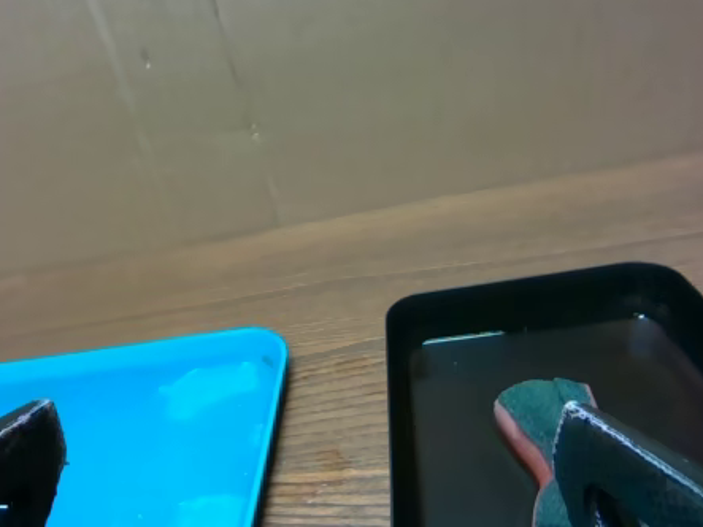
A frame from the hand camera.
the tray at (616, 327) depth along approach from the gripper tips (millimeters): 218
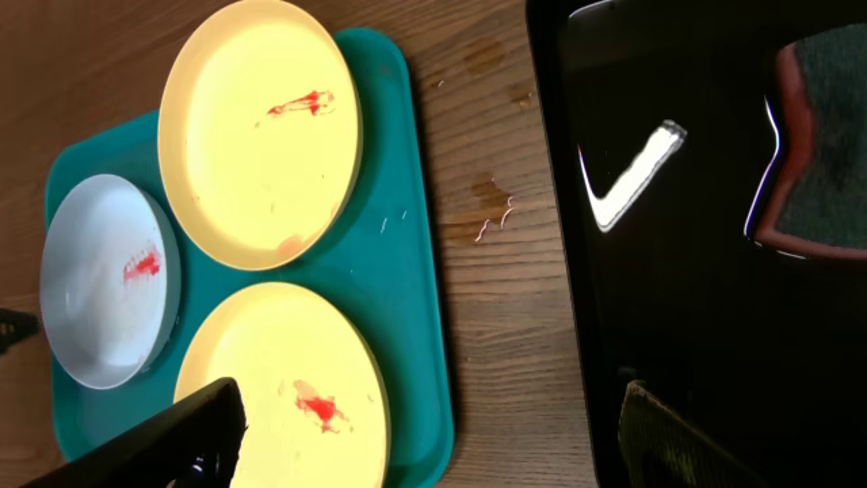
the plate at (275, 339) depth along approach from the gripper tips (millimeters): 182
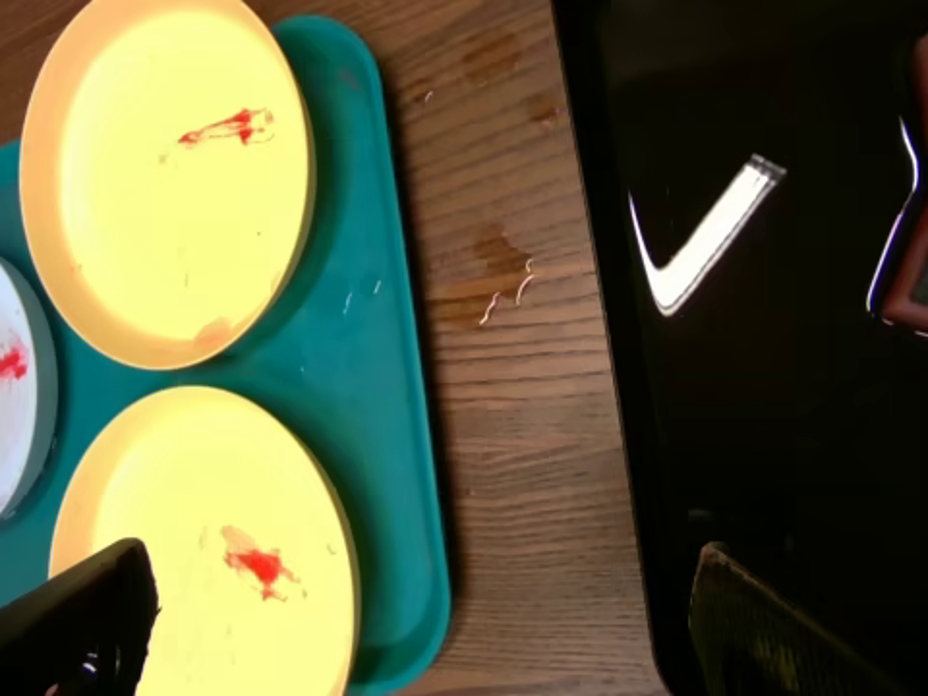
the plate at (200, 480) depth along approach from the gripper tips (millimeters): 180
